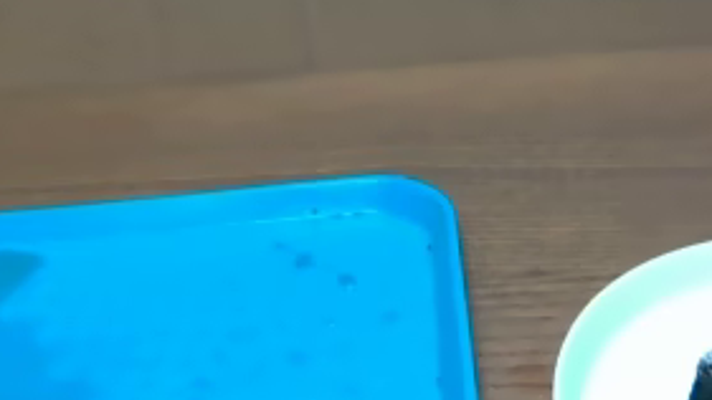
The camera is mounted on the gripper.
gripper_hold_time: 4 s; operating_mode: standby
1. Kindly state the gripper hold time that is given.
4 seconds
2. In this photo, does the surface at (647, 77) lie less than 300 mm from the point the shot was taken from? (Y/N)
N
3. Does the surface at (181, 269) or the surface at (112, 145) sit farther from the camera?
The surface at (112, 145)
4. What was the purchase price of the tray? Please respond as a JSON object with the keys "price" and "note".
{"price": null, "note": "The price cannot be determined from the photo."}
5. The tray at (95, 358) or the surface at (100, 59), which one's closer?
The tray at (95, 358)
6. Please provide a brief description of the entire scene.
The photo shows part of a bright blue tray with some dark spots on it, lying on a brown surface with a wood grain. At the right edge, a round white dish with a pale green rim is partly visible, with a small part of a dark item over it. A plain greyish-brown area extends across the top.
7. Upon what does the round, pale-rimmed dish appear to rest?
The dish appears to rest on a brown wooden surface.
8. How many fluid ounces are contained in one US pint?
One US pint contains 16 US fluid ounces.
